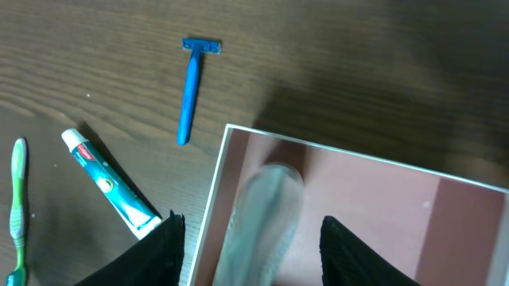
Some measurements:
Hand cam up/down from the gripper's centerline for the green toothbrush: down
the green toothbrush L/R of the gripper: left
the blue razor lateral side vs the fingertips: left
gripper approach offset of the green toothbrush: 15.5 cm
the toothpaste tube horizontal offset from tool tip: 12.1 cm left
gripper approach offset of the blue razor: 21.3 cm
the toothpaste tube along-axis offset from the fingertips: 14.5 cm
